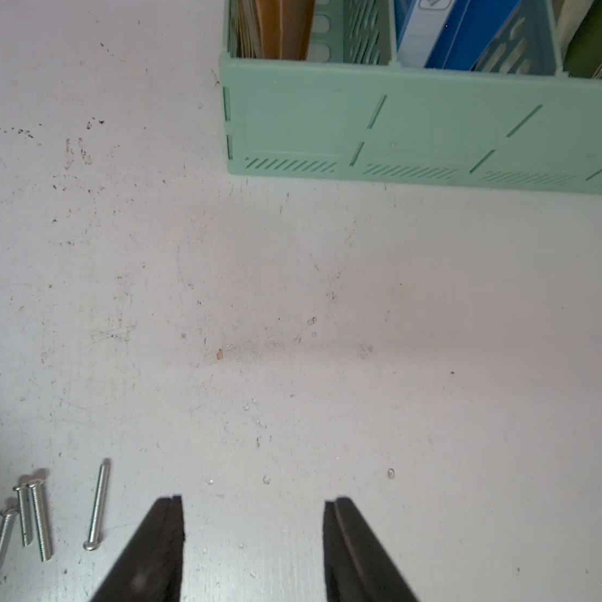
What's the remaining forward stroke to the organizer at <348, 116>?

It's 162 mm.

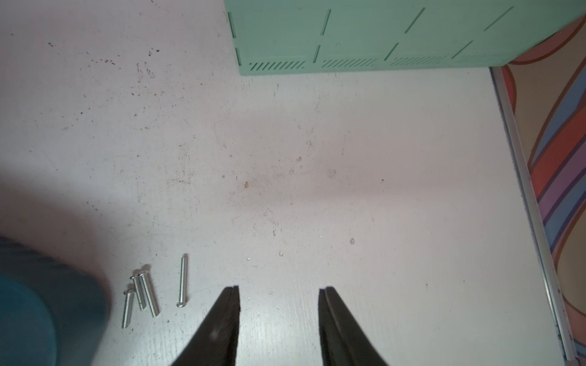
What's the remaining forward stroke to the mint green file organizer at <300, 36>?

It's 166 mm.

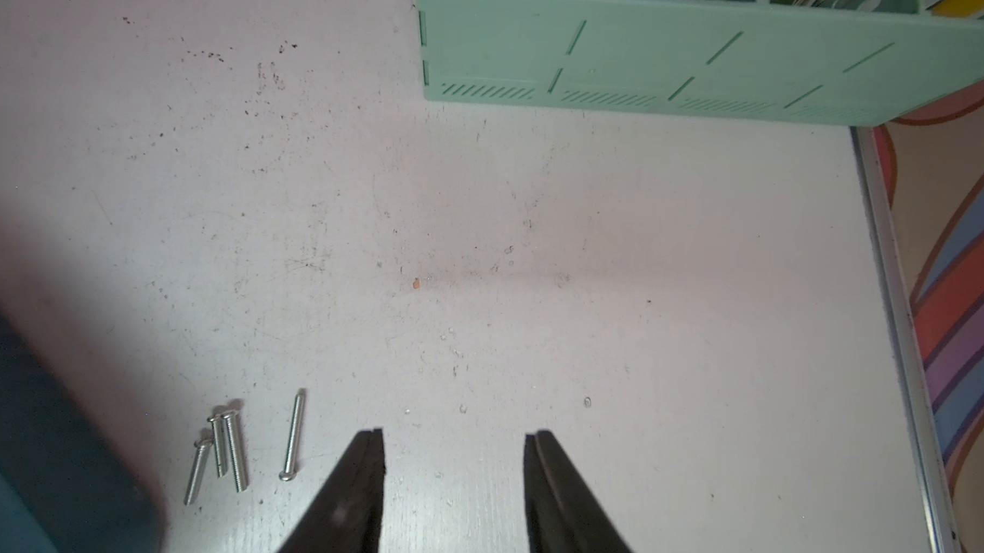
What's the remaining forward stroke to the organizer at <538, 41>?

It's 160 mm.

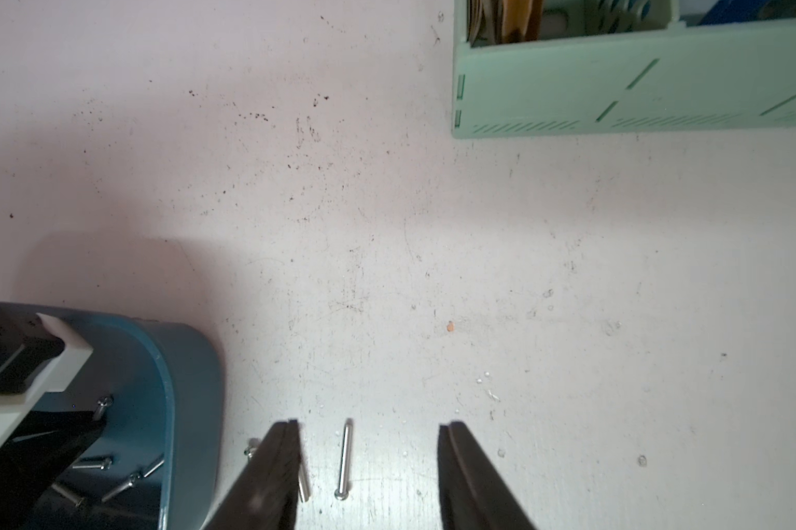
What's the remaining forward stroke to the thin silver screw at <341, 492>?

It's 75 mm.

